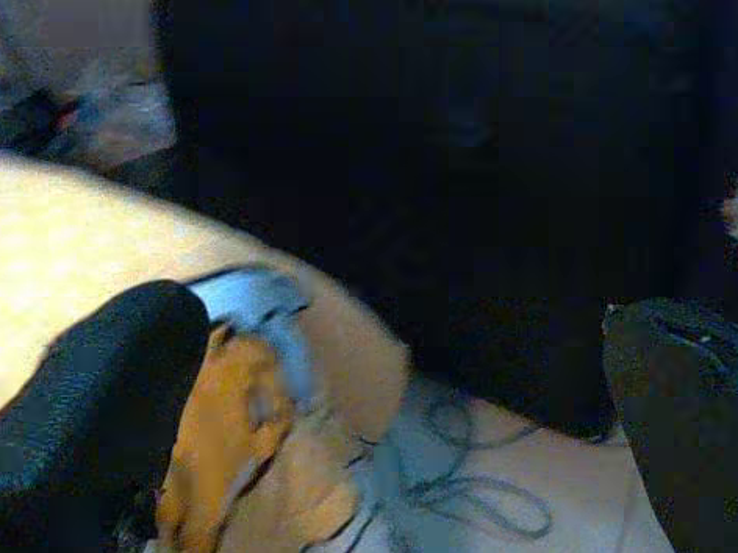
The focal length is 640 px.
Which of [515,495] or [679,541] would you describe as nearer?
[679,541]

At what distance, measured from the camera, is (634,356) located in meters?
0.09

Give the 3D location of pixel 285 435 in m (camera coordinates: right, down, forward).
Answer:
(-0.049, 0.093, 0.374)

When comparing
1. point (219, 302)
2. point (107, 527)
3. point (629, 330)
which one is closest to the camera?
point (107, 527)

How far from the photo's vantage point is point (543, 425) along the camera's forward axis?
928 millimetres

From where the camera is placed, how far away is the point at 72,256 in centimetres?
34.1

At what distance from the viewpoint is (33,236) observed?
0.35 metres

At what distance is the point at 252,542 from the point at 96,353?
0.32 m

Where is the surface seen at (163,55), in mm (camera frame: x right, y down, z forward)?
(-294, -317, 901)

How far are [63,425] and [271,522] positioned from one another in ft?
1.11

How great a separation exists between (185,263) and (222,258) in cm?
2.4

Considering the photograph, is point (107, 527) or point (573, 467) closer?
point (107, 527)

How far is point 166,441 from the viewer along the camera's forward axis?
0.08 metres

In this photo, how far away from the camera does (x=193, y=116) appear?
3.069 feet

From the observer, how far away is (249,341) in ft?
1.17

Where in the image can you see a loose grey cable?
[474, 483]

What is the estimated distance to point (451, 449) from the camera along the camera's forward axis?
91.1 centimetres

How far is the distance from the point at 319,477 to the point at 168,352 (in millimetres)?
338
